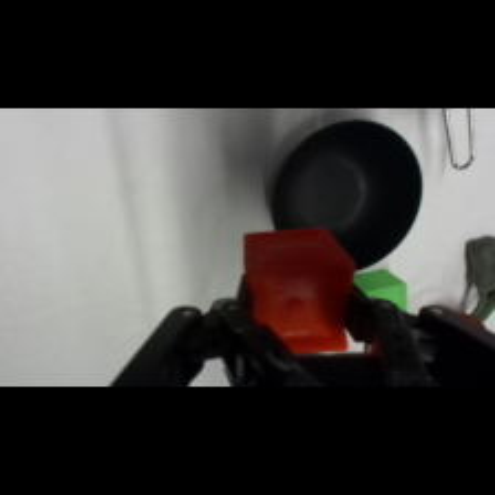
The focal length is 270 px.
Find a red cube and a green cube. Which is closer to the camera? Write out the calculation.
Red cube: at (297, 292), depth: about 13.0 cm
Green cube: at (381, 288), depth: about 35.9 cm
Depths: 13.0 < 35.9
Answer: red cube
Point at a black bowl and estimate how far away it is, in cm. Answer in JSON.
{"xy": [348, 188], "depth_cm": 35.8}
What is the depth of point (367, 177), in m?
0.350
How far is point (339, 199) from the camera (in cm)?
36.1
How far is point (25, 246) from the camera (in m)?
0.357
